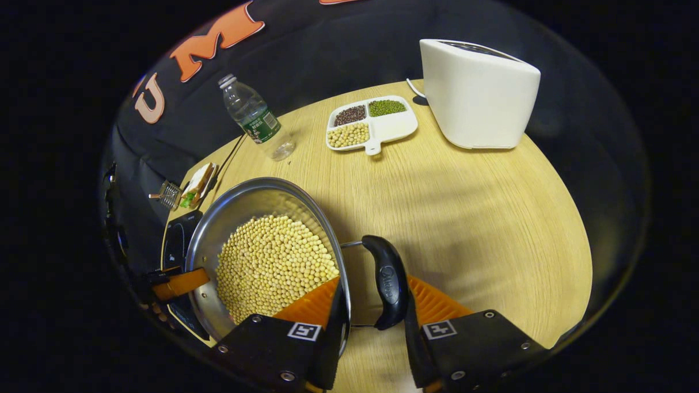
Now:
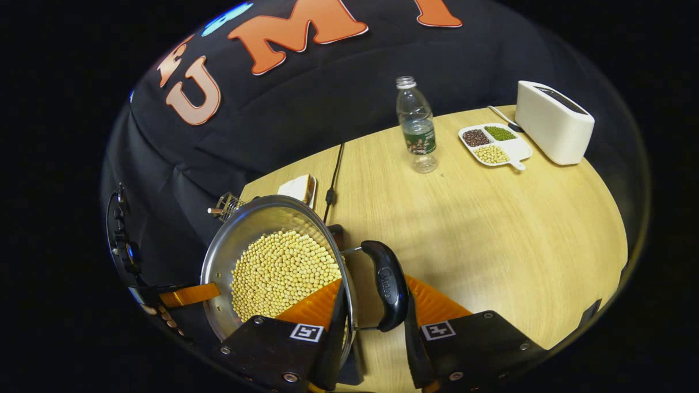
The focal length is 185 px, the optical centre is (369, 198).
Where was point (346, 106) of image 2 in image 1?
hidden
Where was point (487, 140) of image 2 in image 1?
[362, 117]
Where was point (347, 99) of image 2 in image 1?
hidden
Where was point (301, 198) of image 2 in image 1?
[196, 186]
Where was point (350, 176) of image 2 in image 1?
[235, 164]
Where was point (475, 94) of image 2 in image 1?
[392, 66]
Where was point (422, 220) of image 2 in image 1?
hidden
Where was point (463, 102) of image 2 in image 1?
[375, 77]
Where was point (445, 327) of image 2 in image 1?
on the gripper
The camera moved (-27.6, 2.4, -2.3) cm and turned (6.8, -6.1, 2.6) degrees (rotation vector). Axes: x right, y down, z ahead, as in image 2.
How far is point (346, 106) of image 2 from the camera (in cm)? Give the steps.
Same point in image 1: hidden, so can't triangulate
Estimated depth ~ 51.0 cm
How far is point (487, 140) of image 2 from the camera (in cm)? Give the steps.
Same point in image 1: (362, 117)
Lens distortion: too large to triangulate
Estimated depth ~ 36.7 cm
